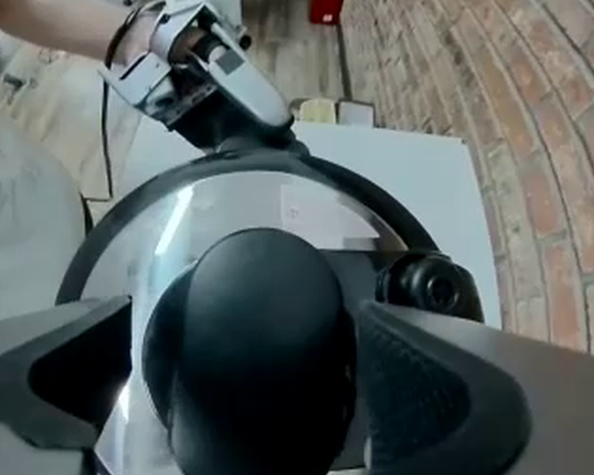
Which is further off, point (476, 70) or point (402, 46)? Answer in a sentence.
Of the pair point (476, 70) and point (402, 46), the one farther out is point (402, 46).
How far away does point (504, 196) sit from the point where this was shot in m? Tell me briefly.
The camera depth at point (504, 196) is 0.428 meters.
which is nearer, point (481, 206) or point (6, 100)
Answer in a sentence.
Between point (481, 206) and point (6, 100), the lens is nearest to point (481, 206).
